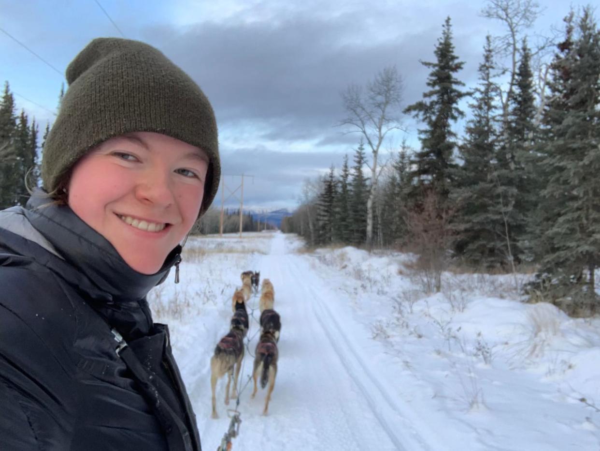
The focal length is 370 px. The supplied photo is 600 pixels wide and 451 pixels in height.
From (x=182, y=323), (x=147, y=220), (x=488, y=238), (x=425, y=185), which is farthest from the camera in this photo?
(x=425, y=185)

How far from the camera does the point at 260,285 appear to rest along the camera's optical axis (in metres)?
14.5

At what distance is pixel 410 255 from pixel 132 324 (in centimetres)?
1470

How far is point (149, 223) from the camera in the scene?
116 centimetres

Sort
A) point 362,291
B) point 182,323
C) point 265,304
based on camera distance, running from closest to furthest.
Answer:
point 182,323 → point 265,304 → point 362,291

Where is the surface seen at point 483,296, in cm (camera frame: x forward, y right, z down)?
(989, 495, 191)

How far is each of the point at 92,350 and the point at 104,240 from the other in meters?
0.32

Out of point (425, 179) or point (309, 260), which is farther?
point (309, 260)

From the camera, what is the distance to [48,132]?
1.27 metres

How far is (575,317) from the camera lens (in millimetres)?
7855

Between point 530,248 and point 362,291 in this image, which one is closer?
point 530,248

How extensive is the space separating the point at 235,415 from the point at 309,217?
1942 inches

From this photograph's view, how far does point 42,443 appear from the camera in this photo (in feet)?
2.39

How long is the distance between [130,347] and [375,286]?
1277 centimetres

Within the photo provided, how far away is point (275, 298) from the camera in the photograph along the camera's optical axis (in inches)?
447

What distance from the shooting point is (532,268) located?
1253 cm

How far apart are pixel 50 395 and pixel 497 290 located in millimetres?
11799

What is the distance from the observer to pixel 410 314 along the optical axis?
9.35 meters

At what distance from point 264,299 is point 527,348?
5621mm

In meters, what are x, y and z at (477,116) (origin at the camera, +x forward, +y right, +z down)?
(16.05, 7.74, -4.76)

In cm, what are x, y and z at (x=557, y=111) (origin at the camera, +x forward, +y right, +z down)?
(858, 602, -267)

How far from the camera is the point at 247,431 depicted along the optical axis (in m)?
4.14
